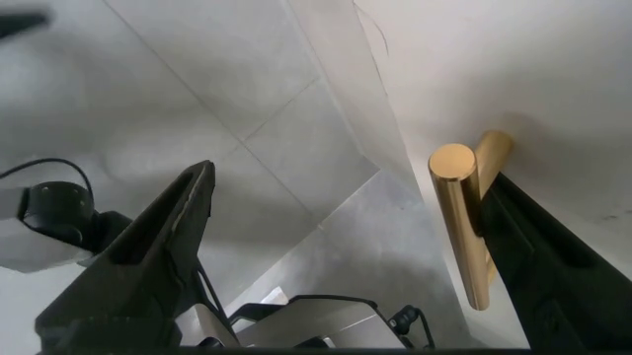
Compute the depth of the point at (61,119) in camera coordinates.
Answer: It's 48.9 cm away.
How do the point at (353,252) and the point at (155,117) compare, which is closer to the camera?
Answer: The point at (155,117) is in front.
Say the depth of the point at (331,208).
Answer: 90.5 cm or so.
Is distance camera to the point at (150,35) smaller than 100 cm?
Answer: Yes.
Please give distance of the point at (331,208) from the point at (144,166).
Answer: ~48.7 cm
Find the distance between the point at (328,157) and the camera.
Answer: Estimated at 78.0 cm.
